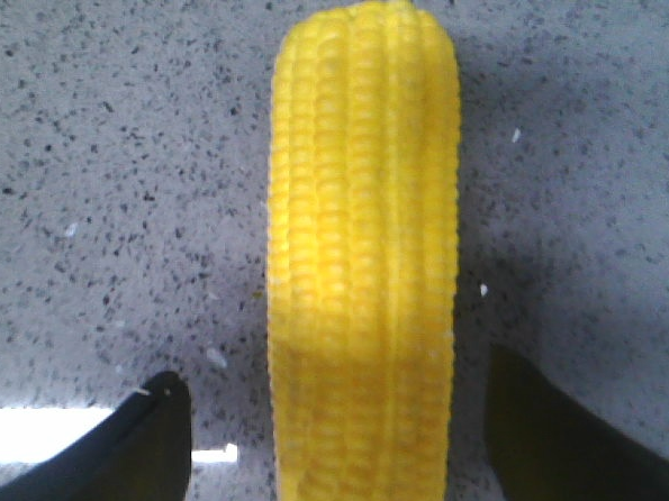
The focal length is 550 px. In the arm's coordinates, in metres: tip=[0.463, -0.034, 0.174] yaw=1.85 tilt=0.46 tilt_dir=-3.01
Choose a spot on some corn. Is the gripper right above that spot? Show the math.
Corn: at (363, 240)
Where the gripper would land: (341, 399)
Error right in the image: about 0.006 m
Error up in the image: about 0.037 m
Image right, in the arm's axes = (cos(yaw), sin(yaw)) = (cos(1.85), sin(1.85)) = (-0.276, 0.961)
Image up, in the arm's axes = (-sin(yaw), cos(yaw)) = (-0.961, -0.276)
Move = error right * image right + error up * image up = 0.006 * (-0.276, 0.961) + 0.037 * (-0.961, -0.276) = (-0.037, -0.004) m
New position = tip + move = (0.463, -0.034) + (-0.037, -0.004) = (0.426, -0.038) m
Distance to move = sqrt((-0.037)^2 + (-0.004)^2) = 0.037 m
Lined up (within 0.02 m)? 0.037 >= 0.02, so no
